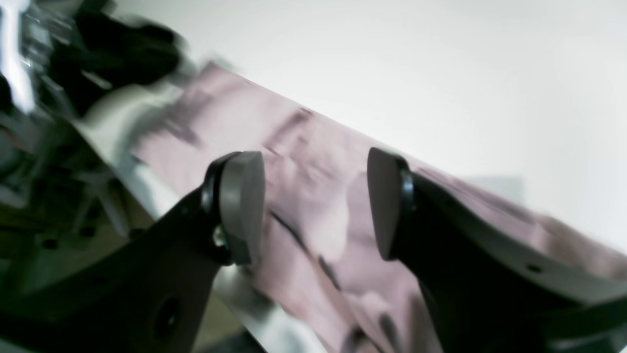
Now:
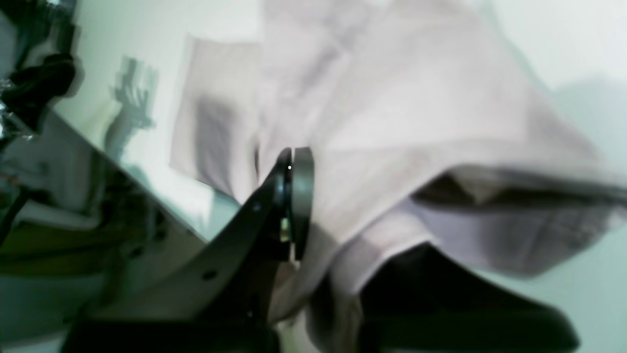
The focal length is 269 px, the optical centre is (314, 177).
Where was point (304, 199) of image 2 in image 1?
moved
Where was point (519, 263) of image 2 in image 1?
out of view
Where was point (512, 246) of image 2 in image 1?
out of view
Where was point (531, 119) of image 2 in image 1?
out of view
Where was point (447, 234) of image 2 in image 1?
out of view
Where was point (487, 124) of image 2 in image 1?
out of view
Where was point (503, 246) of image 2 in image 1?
out of view
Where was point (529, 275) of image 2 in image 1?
out of view
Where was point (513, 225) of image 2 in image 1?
out of view
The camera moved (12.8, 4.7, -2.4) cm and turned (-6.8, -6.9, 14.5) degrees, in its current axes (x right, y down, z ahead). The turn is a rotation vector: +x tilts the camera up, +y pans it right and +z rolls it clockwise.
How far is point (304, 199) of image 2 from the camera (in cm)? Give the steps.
Match in image 1: it moved, so can't triangulate
Depth by eye ≈ 9.3 cm
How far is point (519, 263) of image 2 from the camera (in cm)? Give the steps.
Match in image 1: out of view, so can't triangulate
Depth by eye ≈ 15.5 cm
